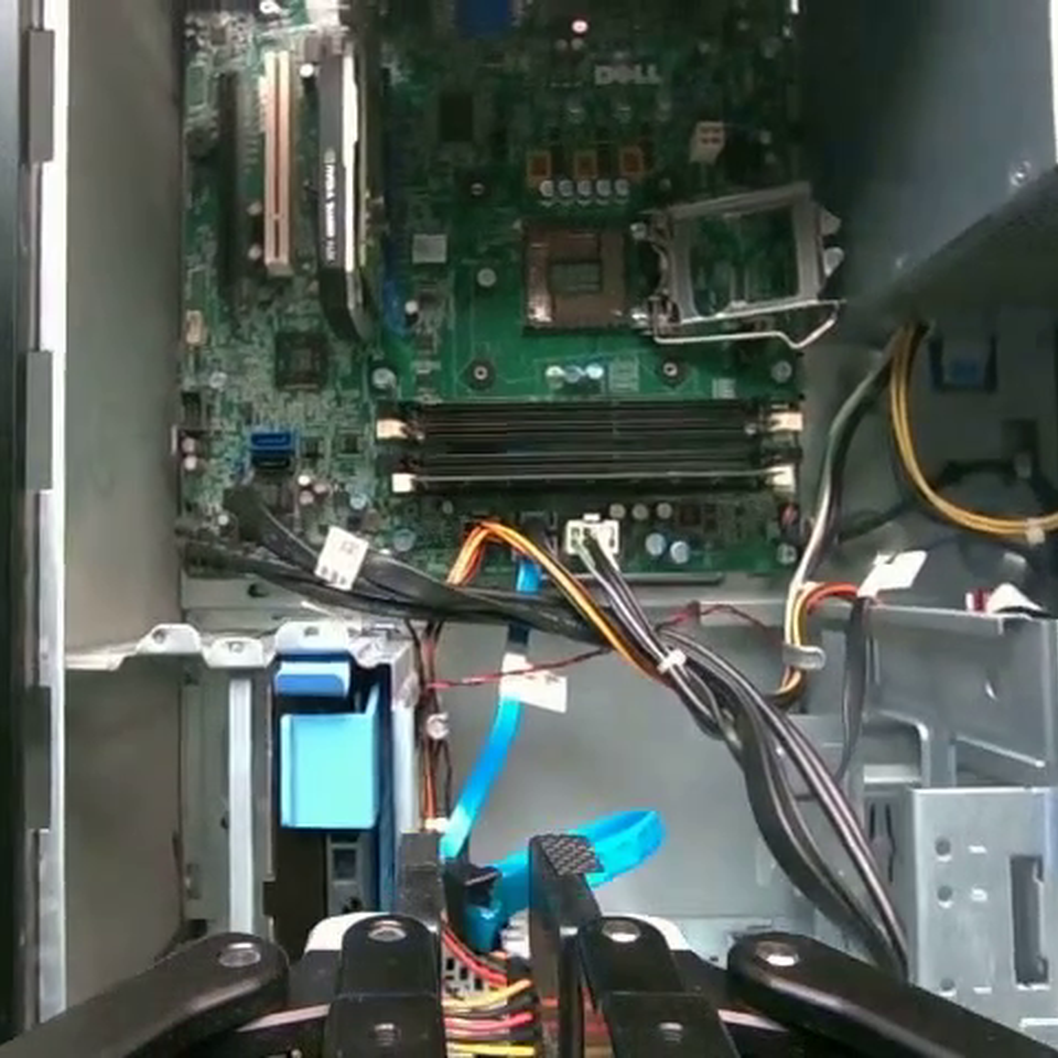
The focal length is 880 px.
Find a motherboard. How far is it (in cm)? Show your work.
Pixel: (508, 252)
Endpoints: (187, 278), (821, 292)
Size in the image = sqrt((821 - 187)**2 + (292 - 278)**2) = 634 px
Physical size ~ 24.4 cm
Depth = focal length * physical size / size in the image = 880 * 24.4 / 634 = 33.9 cm
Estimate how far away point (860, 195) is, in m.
0.30
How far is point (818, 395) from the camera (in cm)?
35.0
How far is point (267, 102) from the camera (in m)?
0.35
